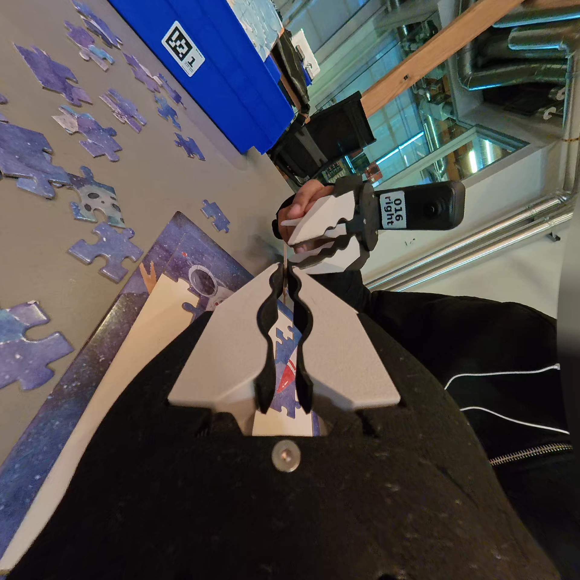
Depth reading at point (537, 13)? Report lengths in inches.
72.3
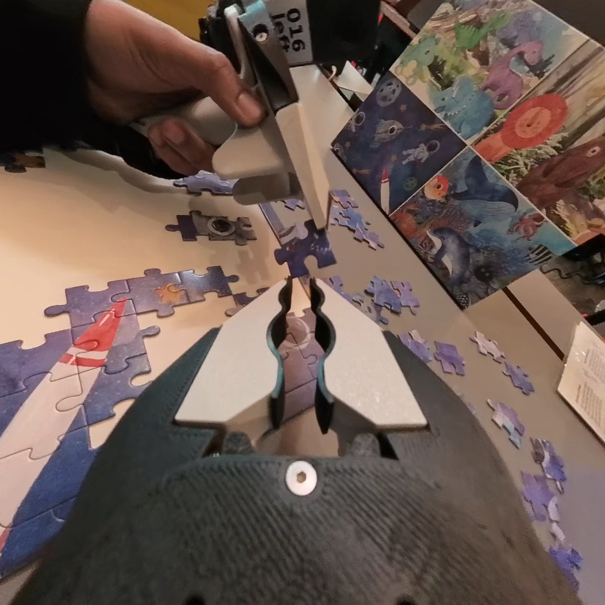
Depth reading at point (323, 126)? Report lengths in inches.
16.5
